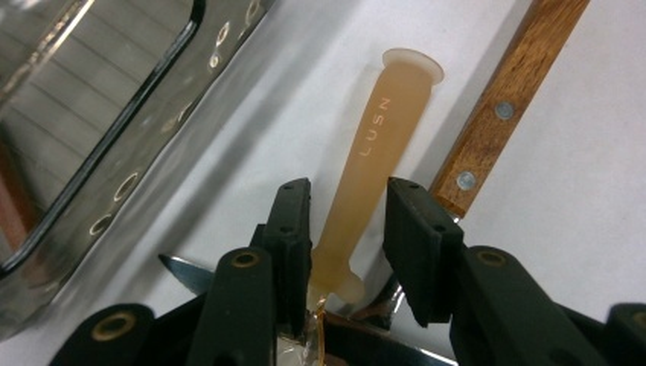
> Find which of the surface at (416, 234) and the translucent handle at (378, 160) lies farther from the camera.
the translucent handle at (378, 160)
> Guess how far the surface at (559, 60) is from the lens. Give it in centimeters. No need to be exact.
12 cm
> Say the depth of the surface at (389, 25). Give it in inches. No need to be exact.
5 in
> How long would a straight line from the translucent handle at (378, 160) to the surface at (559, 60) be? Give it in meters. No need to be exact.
0.08 m
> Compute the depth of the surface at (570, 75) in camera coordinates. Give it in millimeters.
121 mm
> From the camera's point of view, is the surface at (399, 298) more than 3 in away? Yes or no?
yes
